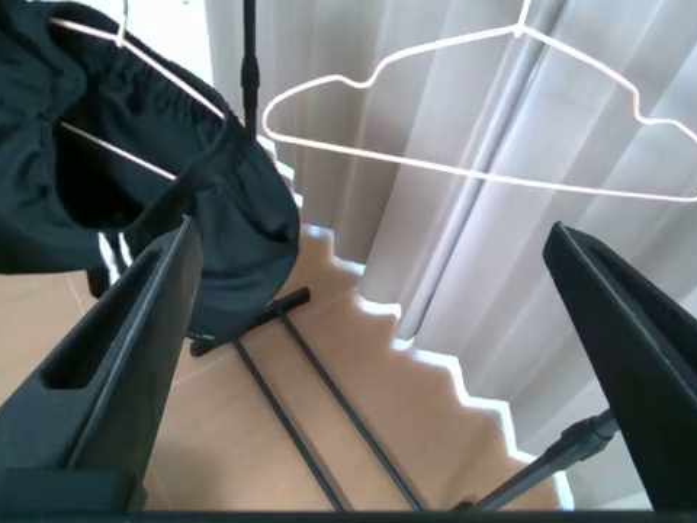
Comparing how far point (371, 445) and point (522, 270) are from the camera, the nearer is point (522, 270).
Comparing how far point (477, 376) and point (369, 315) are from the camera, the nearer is point (477, 376).
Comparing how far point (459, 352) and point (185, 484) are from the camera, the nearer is point (185, 484).
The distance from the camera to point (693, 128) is 2 ft.
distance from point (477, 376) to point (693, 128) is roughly 3 ft
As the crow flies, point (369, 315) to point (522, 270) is 2 ft.
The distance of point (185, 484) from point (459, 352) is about 3 ft.
